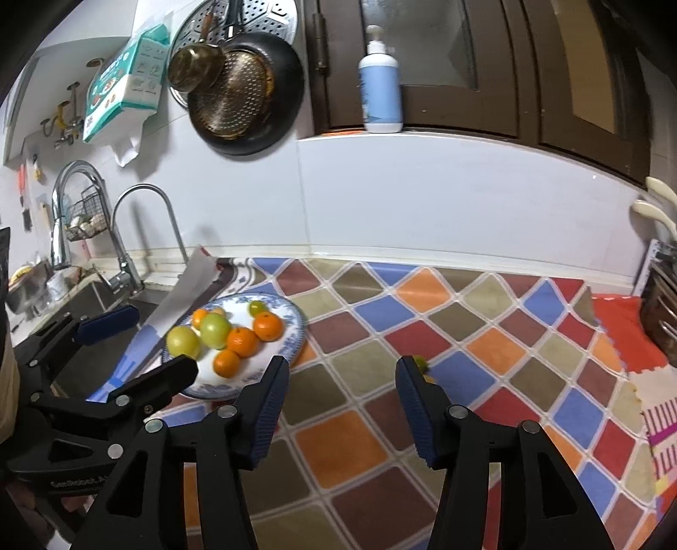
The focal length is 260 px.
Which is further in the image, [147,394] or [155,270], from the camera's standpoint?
[155,270]

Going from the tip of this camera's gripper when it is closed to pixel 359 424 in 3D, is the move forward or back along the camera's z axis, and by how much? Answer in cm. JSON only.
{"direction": "forward", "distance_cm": 10.3}

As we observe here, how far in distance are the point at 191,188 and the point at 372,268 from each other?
1.307ft

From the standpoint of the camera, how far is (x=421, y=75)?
1.012 ft

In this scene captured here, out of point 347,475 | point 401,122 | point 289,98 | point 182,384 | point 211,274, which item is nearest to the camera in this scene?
point 182,384

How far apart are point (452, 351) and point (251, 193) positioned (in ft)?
1.347

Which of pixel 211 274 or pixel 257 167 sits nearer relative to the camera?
pixel 257 167

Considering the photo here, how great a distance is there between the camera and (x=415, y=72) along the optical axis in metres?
0.308

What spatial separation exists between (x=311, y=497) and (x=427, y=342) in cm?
22.9

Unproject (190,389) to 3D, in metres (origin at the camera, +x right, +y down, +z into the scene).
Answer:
(-0.180, 0.117, 0.255)

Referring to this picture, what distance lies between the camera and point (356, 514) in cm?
15.4

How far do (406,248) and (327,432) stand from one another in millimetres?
305

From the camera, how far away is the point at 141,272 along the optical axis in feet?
1.939

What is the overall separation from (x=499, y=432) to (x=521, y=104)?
48.8 centimetres

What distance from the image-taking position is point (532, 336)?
29.7cm

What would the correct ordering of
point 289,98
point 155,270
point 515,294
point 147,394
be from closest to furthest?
point 147,394 → point 289,98 → point 515,294 → point 155,270

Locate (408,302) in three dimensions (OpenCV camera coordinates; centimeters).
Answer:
(10.2, 1.8, 39.2)

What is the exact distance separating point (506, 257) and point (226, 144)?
50.2cm

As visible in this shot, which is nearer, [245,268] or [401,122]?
[401,122]

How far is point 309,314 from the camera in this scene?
38.4cm

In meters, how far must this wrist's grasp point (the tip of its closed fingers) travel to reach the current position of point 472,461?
0.084

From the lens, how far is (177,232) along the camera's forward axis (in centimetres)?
39.2

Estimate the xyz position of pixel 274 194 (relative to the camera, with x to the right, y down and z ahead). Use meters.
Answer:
(-0.117, -0.165, 0.416)

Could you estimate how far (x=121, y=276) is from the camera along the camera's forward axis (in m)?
0.478

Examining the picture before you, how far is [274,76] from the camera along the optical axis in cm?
26.4

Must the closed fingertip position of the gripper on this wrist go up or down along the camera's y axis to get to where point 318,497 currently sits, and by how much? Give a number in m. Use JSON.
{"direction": "down", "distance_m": 0.138}

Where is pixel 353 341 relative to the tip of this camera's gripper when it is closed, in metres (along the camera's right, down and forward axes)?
(0.013, 0.028, 0.203)
